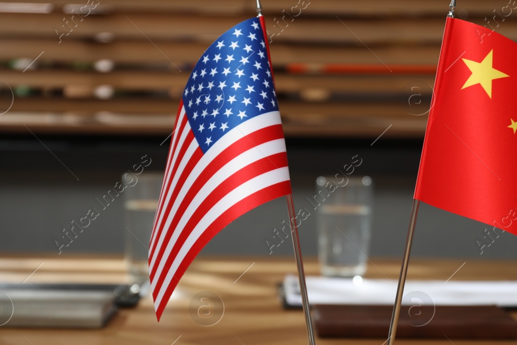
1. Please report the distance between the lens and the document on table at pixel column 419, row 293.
Roughly 130.2 cm
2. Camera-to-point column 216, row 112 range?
Roughly 92.9 cm
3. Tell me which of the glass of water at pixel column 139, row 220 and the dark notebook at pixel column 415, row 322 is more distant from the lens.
The glass of water
